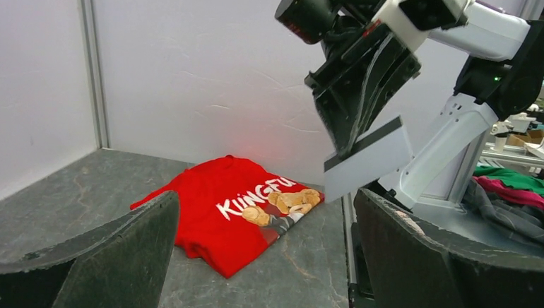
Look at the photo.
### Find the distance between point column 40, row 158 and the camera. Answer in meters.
0.731 meters, roughly.

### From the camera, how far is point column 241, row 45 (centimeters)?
Its depth is about 76.9 centimeters.

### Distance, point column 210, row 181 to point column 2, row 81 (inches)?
Somewhere around 18.6 inches.

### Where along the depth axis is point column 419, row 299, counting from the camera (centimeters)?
Maybe 8.5 centimeters.

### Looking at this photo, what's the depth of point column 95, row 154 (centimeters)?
85.2 centimeters from the camera.

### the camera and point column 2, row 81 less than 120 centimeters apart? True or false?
True

